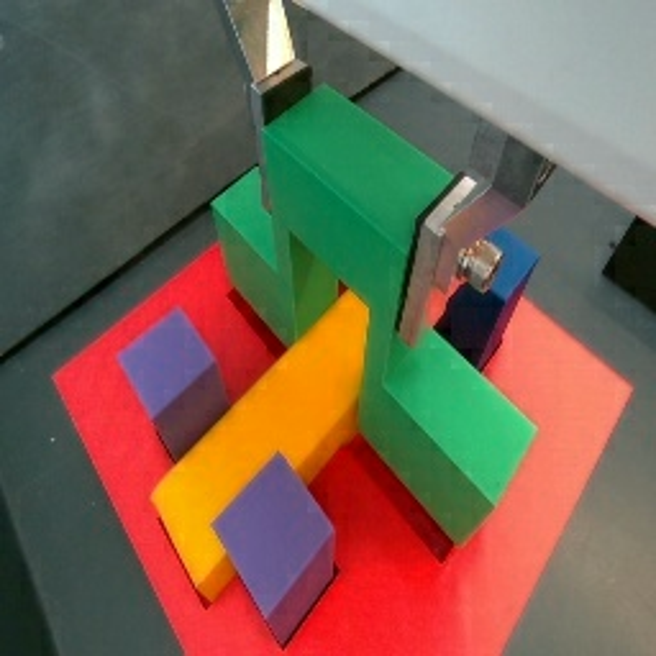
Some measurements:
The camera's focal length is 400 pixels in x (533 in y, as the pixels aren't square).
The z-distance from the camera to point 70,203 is 30.6 centimetres.
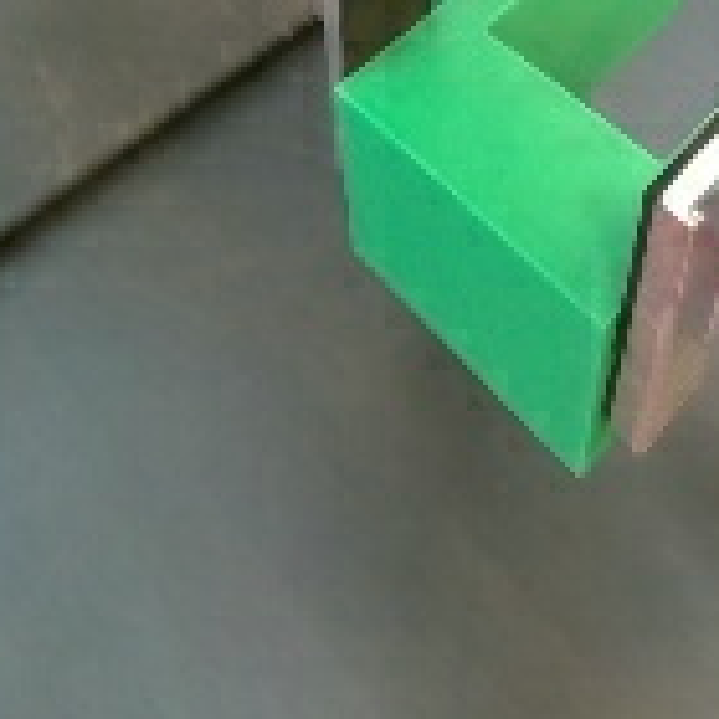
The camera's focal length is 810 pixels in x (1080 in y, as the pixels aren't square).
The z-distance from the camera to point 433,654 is 17.8 centimetres.
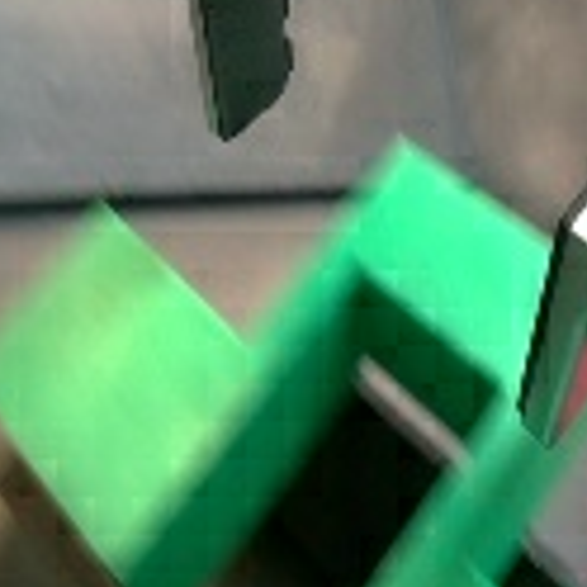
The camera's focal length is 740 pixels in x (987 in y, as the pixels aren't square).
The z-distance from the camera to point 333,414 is 18.7 centimetres.
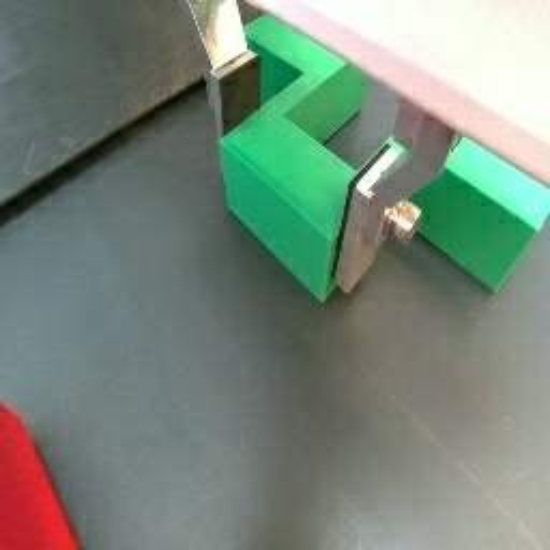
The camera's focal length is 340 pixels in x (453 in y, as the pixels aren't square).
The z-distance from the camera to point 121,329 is 13.6 centimetres.
